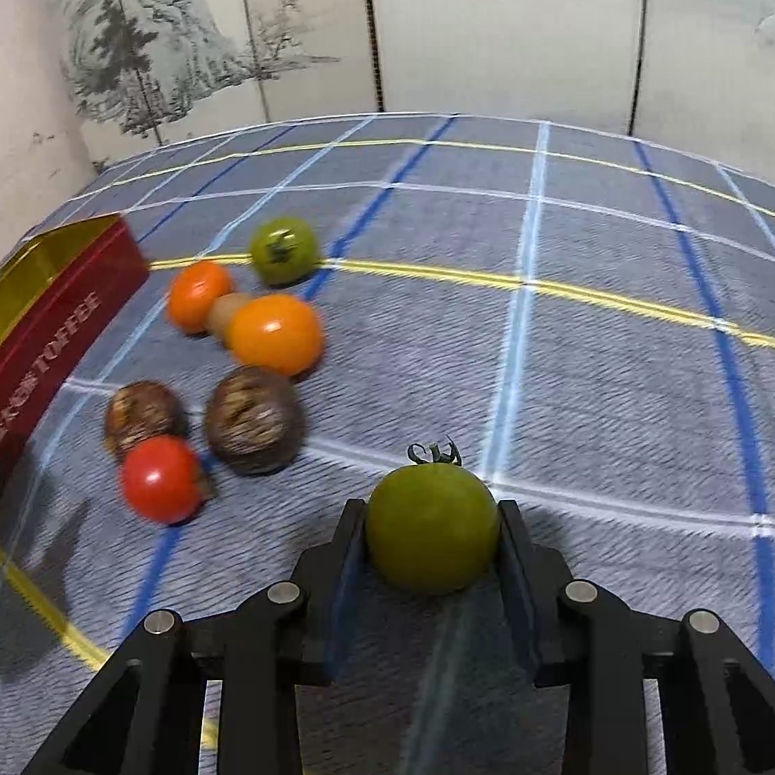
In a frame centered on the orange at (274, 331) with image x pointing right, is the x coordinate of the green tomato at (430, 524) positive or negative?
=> Positive.
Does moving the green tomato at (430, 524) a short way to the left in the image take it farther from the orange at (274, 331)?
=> No.
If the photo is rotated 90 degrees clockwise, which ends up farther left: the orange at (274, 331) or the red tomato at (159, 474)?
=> The red tomato.
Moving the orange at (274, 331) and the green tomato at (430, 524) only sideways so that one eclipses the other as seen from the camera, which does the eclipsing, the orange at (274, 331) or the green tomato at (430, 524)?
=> The green tomato.
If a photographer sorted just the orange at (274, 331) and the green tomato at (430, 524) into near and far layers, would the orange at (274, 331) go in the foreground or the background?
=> The background.
